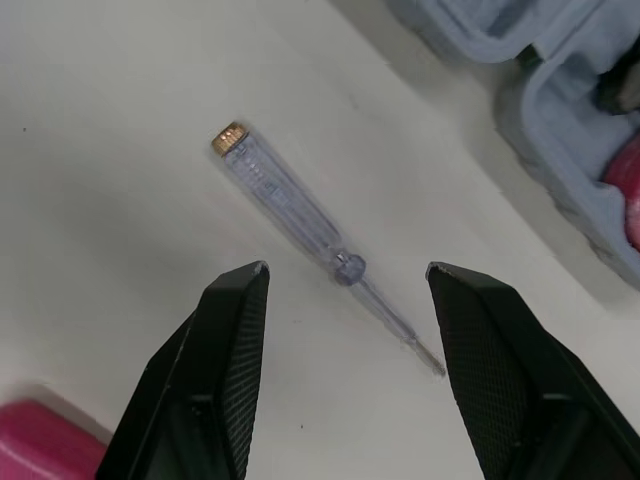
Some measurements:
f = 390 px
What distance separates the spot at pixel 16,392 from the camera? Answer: Roughly 13.9 centimeters.
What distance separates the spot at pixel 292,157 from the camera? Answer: Roughly 13.1 centimeters.
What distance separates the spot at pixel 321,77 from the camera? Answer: Roughly 12.6 centimeters.
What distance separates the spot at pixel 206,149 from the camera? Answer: Roughly 12.7 centimeters.
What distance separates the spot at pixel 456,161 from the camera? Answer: Roughly 13.7 centimeters.
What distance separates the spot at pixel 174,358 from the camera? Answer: Roughly 6.5 centimeters.
